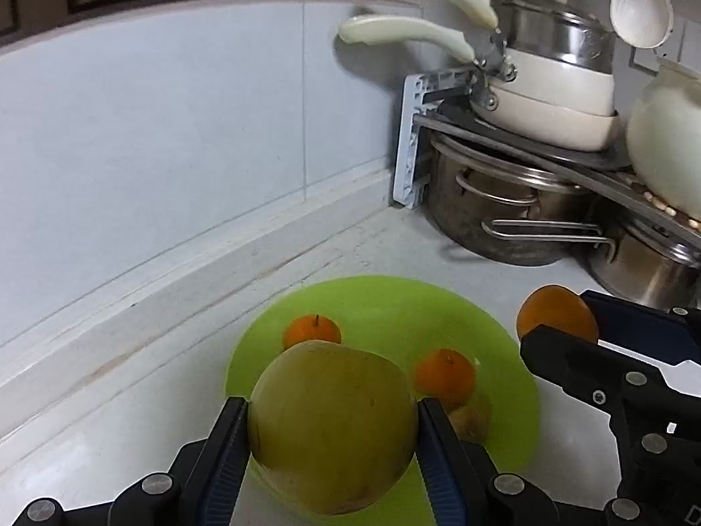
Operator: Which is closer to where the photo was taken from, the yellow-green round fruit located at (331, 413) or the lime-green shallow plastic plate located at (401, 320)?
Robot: the yellow-green round fruit
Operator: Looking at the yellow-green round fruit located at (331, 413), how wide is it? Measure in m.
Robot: 0.045 meters
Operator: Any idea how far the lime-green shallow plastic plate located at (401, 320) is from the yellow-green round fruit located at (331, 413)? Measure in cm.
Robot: 25.1 centimeters
